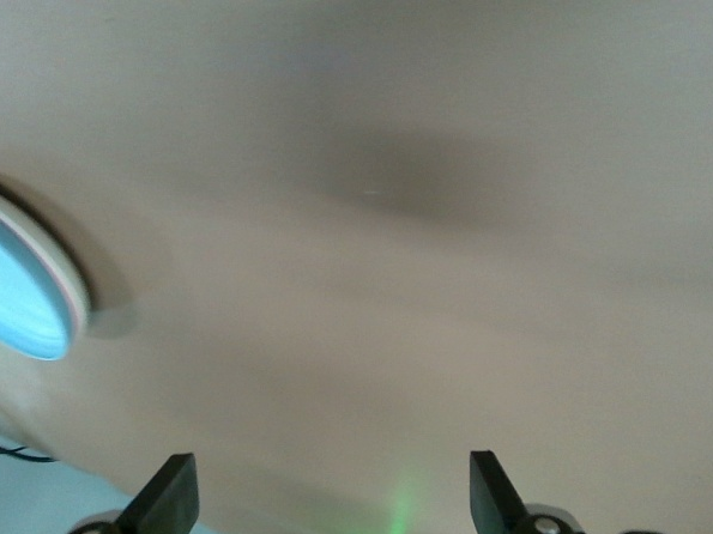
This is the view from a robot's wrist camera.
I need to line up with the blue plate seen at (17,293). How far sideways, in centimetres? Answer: 32.0 cm to the left
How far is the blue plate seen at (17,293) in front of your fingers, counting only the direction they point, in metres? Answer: 0.283 m
